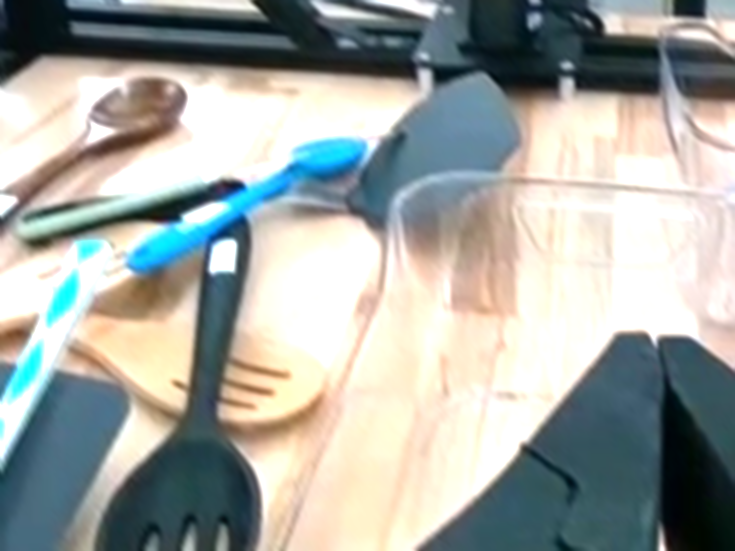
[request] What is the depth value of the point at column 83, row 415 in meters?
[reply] 0.390m
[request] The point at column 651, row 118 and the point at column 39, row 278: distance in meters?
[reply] 0.412m
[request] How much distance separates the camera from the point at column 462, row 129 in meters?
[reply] 0.548m
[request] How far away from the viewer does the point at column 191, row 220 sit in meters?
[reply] 0.518m
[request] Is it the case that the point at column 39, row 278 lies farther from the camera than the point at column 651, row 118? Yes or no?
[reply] no
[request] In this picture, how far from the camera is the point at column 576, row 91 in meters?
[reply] 0.706m
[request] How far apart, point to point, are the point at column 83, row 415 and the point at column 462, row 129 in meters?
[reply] 0.262m
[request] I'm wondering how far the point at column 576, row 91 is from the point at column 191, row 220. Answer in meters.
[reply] 0.329m
